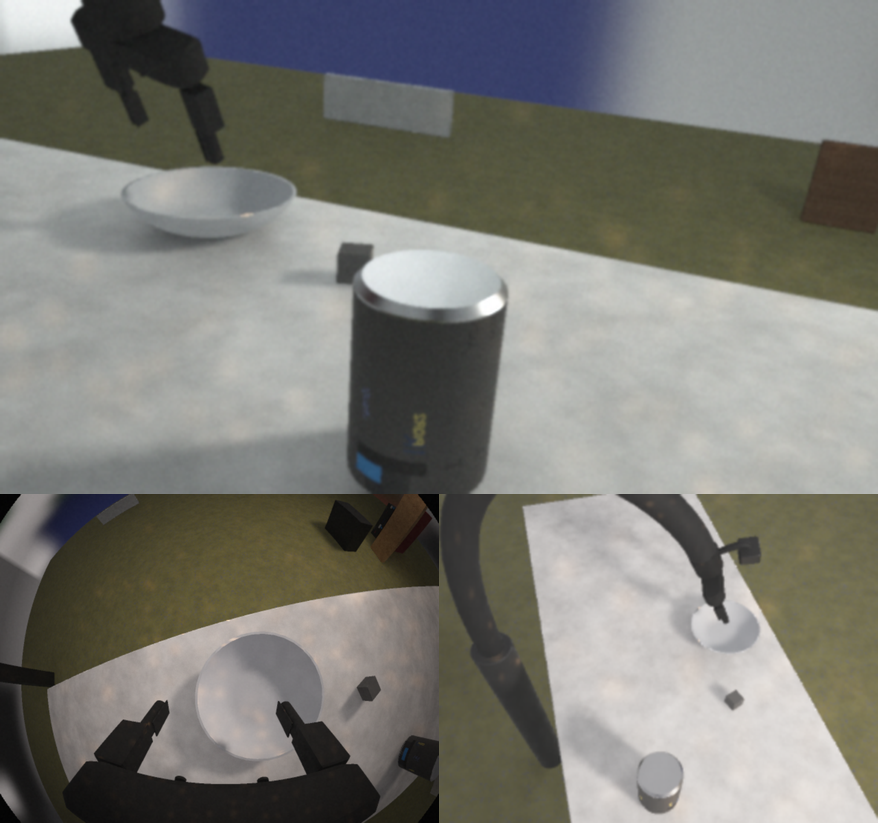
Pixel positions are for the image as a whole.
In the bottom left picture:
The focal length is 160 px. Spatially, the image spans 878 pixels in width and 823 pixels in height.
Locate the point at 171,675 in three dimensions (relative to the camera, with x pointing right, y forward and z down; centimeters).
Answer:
(-7.0, 22.7, 2.6)

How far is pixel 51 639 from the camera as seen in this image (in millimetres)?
1243

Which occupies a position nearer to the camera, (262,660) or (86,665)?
(262,660)

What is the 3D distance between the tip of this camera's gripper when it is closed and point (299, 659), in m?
0.12

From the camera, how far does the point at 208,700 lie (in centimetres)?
19.4

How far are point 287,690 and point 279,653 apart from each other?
0.165 feet

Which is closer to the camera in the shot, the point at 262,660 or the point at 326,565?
the point at 262,660

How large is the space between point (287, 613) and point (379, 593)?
0.24 meters

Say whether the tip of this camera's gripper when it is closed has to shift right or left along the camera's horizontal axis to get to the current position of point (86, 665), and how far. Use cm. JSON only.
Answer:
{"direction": "left", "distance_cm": 112.3}

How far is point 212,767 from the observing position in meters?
0.20

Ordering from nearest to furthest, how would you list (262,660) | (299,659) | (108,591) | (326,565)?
(299,659)
(262,660)
(326,565)
(108,591)

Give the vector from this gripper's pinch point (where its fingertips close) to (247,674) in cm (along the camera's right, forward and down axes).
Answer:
(3.4, 7.1, -2.4)

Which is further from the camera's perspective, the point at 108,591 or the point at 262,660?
the point at 108,591

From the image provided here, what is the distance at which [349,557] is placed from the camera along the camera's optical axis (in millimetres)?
838

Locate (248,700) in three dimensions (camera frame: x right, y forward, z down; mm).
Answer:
(38, 201, 54)

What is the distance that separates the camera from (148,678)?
9.14 inches

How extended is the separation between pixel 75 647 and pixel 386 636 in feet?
6.29

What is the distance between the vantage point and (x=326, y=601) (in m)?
0.21

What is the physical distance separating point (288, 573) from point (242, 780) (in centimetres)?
110.8

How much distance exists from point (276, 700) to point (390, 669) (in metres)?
0.24

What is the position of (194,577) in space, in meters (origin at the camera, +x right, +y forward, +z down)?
(-0.164, 0.981, -0.544)

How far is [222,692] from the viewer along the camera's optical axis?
0.20 meters

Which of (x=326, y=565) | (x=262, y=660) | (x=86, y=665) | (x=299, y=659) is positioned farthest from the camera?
(x=86, y=665)

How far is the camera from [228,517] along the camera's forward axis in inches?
42.07

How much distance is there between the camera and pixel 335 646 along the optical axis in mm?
197

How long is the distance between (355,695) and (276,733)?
14.1 cm
